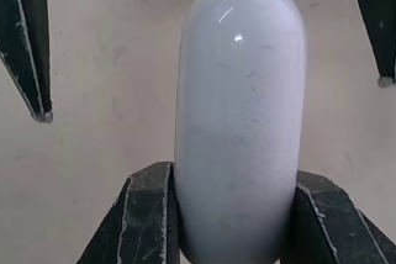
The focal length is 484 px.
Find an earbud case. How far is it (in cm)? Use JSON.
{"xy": [241, 104], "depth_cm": 7.4}
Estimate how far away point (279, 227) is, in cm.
8.0
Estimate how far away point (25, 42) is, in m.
0.093
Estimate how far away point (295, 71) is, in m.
0.077
